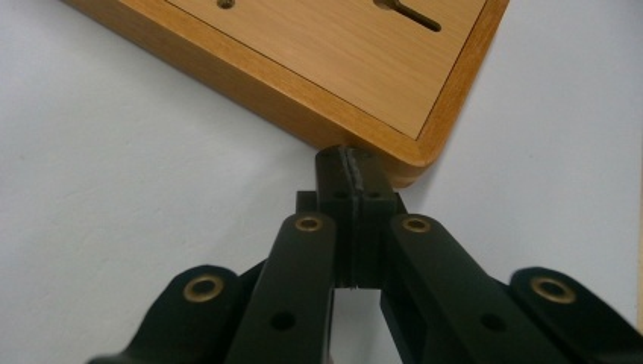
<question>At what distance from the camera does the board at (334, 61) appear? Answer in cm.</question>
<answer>roughly 11.1 centimetres</answer>
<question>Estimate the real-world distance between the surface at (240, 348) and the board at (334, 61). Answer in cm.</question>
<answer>roughly 9.2 centimetres</answer>
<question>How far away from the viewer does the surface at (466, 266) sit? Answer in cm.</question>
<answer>roughly 6.3 centimetres</answer>
